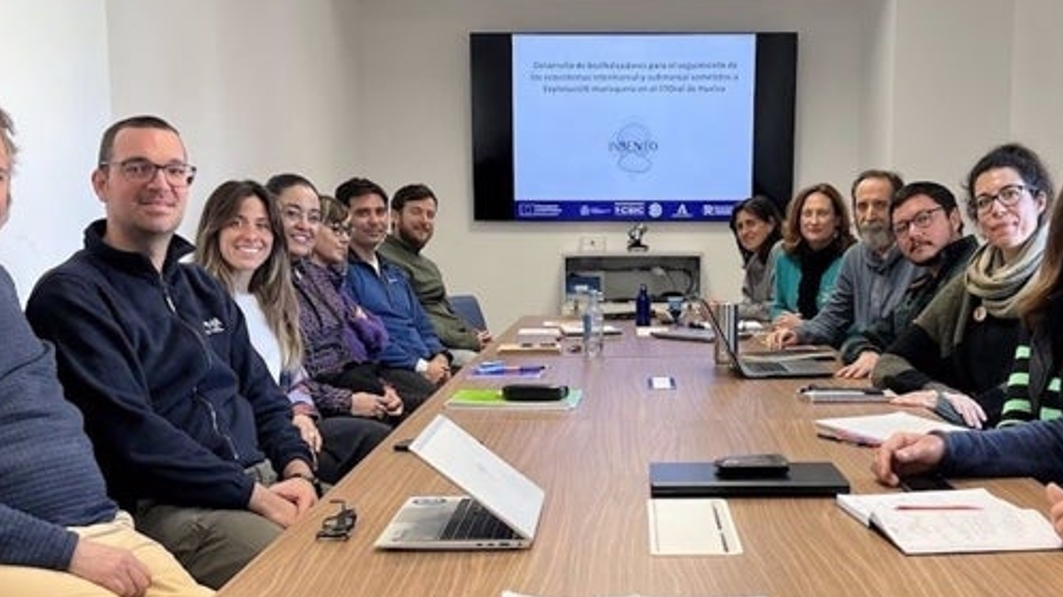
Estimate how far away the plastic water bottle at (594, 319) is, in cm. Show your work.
Edges: (591, 289), (592, 357)
Actual span across the line of sight ≈ 22.7 cm
Apparent span = sqrt((592 - 591)^2 + (357 - 289)^2) = 68 px
Focal length ≈ 880 px
Depth = focal length * actual span / apparent span = 880 * 22.7 / 68 = 293.8 cm
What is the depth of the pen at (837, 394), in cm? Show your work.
Edges: (799, 394), (886, 395)
Actual span across the line of sight ≈ 22.1 cm
Apparent span = sqrt((886 - 799)^2 + (395 - 394)^2) = 87 px
Depth = focal length * actual span / apparent span = 880 * 22.1 / 87 = 223.5 cm
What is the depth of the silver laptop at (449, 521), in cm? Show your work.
Edges: (378, 536), (535, 534)
Actual span across the line of sight ≈ 23.3 cm
Apparent span = sqrt((535 - 378)^2 + (536 - 534)^2) = 157 px
Depth = focal length * actual span / apparent span = 880 * 23.3 / 157 = 130.6 cm
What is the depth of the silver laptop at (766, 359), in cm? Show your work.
Edges: (701, 306), (832, 375)
Actual span across the line of sight ≈ 43.9 cm
Apparent span = sqrt((832 - 701)^2 + (375 - 306)^2) = 148 px
Depth = focal length * actual span / apparent span = 880 * 43.9 / 148 = 261.0 cm
